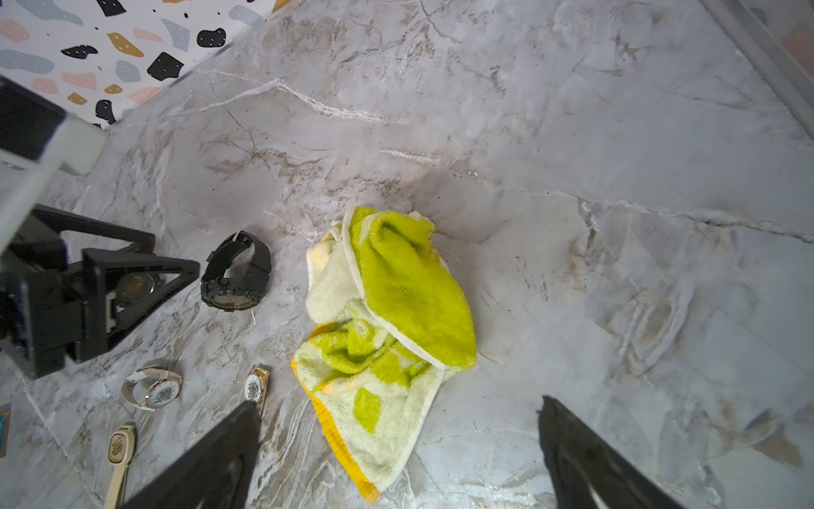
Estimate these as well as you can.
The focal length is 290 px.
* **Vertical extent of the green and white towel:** 76 mm.
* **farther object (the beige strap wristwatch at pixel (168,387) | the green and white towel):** The beige strap wristwatch.
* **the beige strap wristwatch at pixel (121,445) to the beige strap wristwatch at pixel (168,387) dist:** 101 mm.
